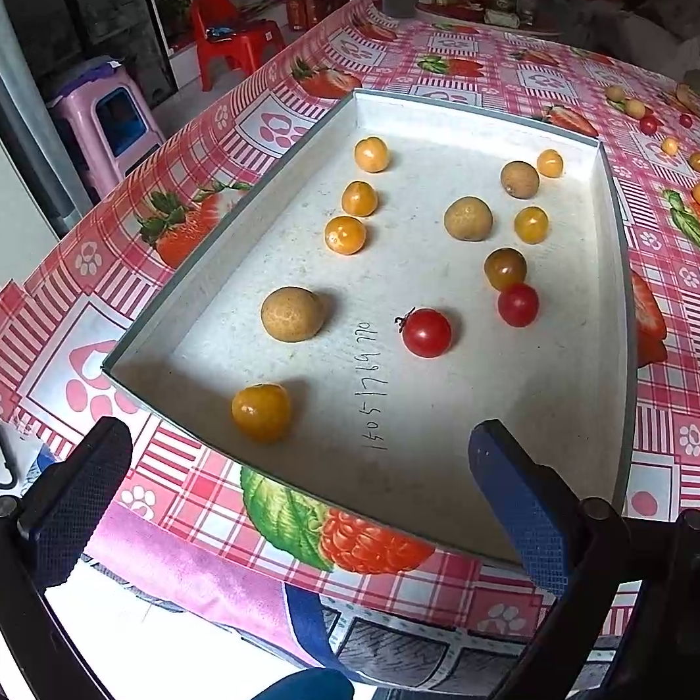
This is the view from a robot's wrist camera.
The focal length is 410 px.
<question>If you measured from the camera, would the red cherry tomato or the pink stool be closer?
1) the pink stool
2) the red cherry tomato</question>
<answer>2</answer>
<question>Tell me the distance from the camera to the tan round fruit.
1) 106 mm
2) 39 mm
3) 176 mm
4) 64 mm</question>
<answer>3</answer>
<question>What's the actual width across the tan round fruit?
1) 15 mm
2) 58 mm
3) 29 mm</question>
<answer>3</answer>
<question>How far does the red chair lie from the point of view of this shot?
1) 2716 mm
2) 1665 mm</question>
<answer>2</answer>
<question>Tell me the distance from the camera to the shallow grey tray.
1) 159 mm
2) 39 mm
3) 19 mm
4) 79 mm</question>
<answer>1</answer>
